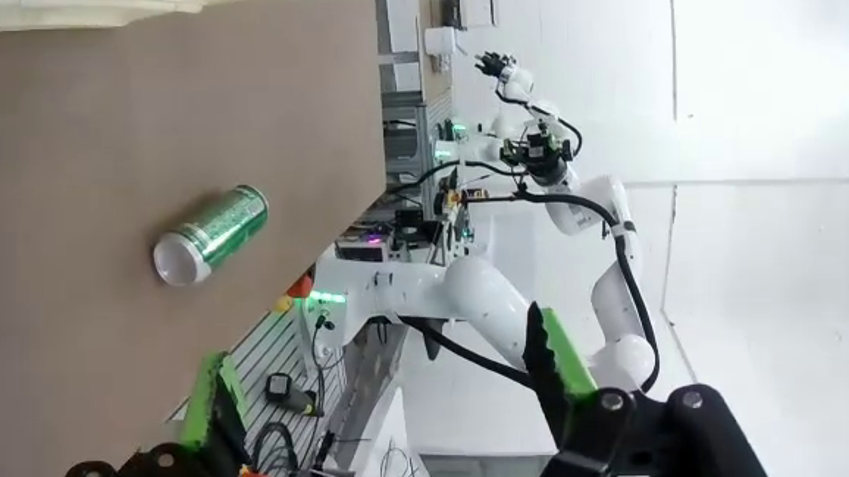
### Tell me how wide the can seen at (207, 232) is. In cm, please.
approx. 5.2 centimeters

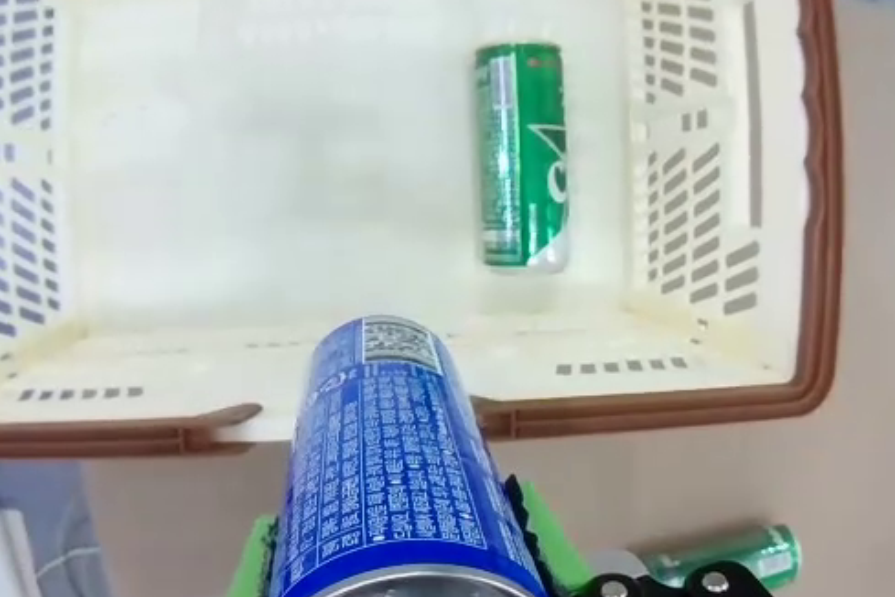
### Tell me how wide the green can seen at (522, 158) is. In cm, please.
approx. 5.0 centimeters

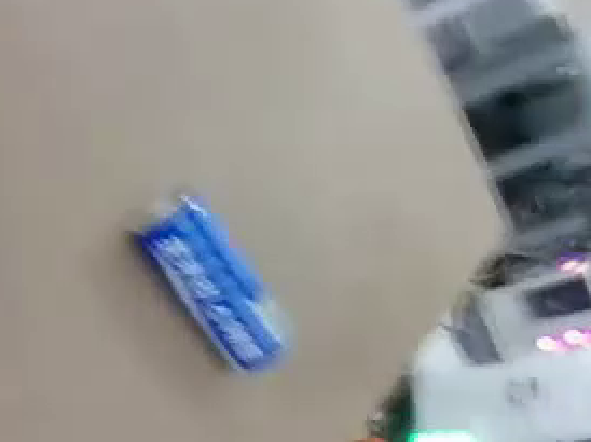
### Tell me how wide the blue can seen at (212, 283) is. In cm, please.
approx. 5.4 centimeters

